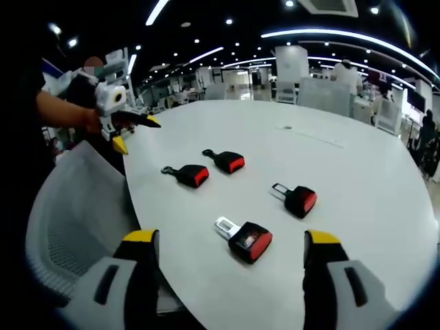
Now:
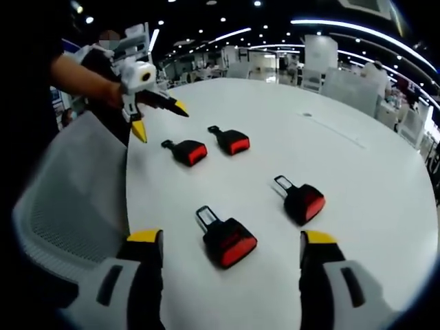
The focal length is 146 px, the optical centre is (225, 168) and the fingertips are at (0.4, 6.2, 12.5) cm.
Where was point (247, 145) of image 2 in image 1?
[242, 163]
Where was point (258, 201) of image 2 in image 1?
[262, 206]
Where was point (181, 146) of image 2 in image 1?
[183, 171]
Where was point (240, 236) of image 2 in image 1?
[260, 234]
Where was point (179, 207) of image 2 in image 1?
[196, 222]
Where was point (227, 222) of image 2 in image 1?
[245, 225]
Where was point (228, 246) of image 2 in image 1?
[252, 243]
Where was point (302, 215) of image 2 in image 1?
[301, 209]
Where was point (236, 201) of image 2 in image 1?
[245, 209]
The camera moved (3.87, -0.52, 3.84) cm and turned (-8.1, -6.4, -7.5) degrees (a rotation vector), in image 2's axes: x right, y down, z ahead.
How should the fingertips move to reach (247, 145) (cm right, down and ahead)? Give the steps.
Same point in image 1: (242, 163)
Lens distortion: small
Corrected for the turn = (242, 163) rotated by (8.1, 6.4, 7.5) degrees = (261, 145)
Shift in x = 261 - 247 = 14 px
Pixels from centre = 261 - 225 = 36 px
Depth = (focal length * move right - pixels from centre * move ahead) / shift = (146 * 3.87 - 36 * 3.84) / 14 = (565.02 - 138.24) / 14 = 426.78 / 14 = 30.5 cm
Right of the camera = (x - centre x) * depth / focal length = (247 - 225) * 30.5 / 146 = 4.6 cm
Down from the camera = (y - centre y) * depth / focal length = (145 - 168) * 30.5 / 146 = -4.8 cm
Offset = (right, down, depth) - fingertips = (4.6, -4.8, 30.5) - (0.4, 6.2, 12.5) = (4.2, -11.0, 18.0) cm
Is that point where the fingertips would close? no
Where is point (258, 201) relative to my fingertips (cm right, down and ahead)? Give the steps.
Same point in image 1: (262, 206)
Lens distortion: small
Corrected for the turn = (262, 206) rotated by (8.1, 6.4, 7.5) degrees = (275, 191)
Shift in x = 275 - 258 = 17 px
Pixels from centre = 275 - 225 = 50 px
Depth = (focal length * move right - pixels from centre * move ahead) / shift = (146 * 3.87 - 50 * 3.84) / 17 = (565.02 - 192) / 17 = 373.02 / 17 = 21.9 cm
Right of the camera ~ 5.2 cm
Down from the camera ~ 5.1 cm
Offset = (right, down, depth) - fingertips = (5.2, 5.1, 21.9) - (0.4, 6.2, 12.5) = (4.8, -1.1, 9.4) cm
Is that point where the fingertips would close? no
